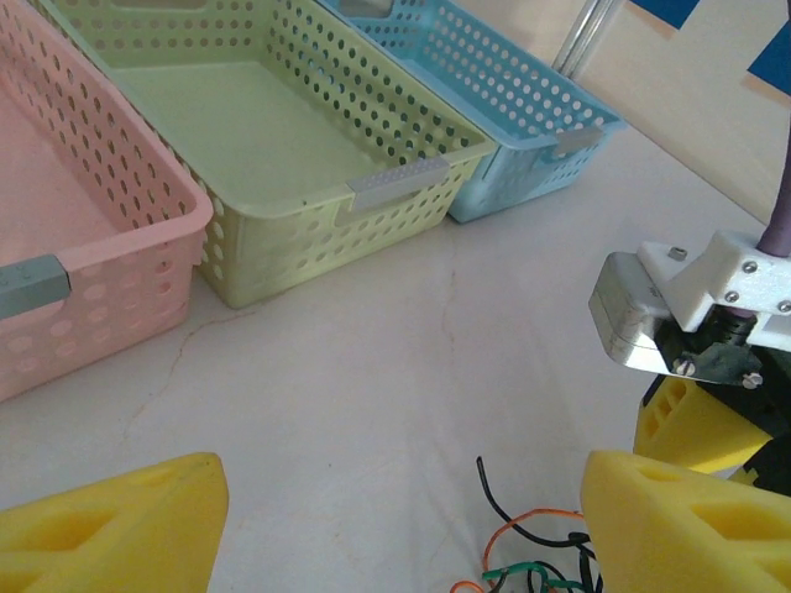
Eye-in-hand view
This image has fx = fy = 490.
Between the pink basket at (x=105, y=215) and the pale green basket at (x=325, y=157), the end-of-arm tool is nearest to the pink basket.
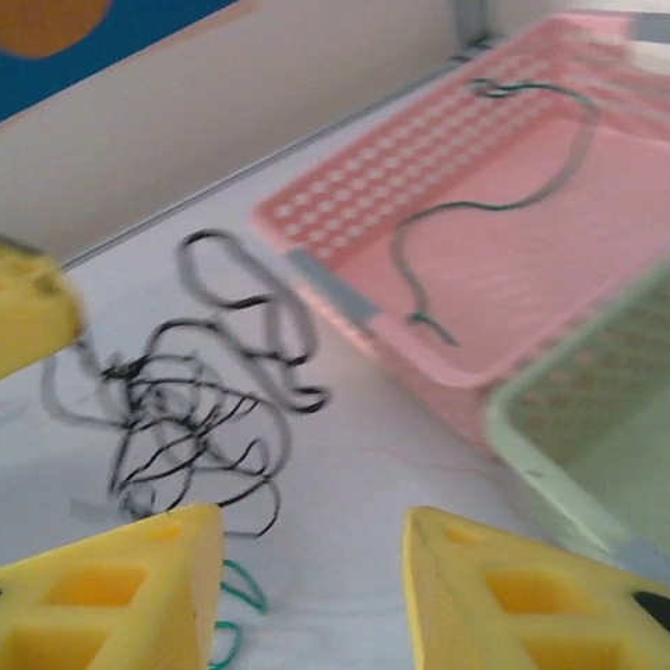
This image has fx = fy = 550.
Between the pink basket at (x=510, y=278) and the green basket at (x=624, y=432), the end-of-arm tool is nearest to the green basket.
